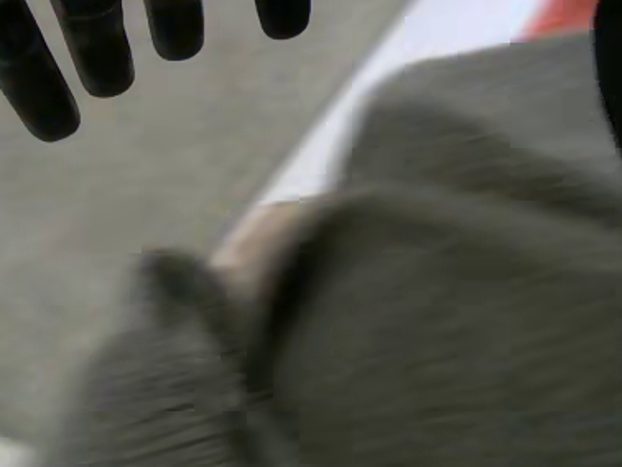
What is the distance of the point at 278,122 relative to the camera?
21.62 inches

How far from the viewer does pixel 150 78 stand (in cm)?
50.3

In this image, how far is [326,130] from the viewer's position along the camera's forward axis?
55.4cm

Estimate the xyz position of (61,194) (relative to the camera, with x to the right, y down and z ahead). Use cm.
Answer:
(-19.2, -2.9, 49.7)

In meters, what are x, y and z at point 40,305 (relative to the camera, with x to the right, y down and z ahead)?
(-0.216, 0.057, 0.508)

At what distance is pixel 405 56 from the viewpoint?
0.526 meters

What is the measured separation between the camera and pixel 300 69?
1.792 feet

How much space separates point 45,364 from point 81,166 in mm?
165

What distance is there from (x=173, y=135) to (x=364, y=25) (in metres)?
0.186

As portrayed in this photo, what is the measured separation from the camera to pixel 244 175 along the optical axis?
1.797 feet

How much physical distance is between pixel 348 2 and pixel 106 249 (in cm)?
28.3

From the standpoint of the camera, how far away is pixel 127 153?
0.509m

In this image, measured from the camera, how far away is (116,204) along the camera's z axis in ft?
1.685

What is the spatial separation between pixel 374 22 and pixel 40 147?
11.42 inches
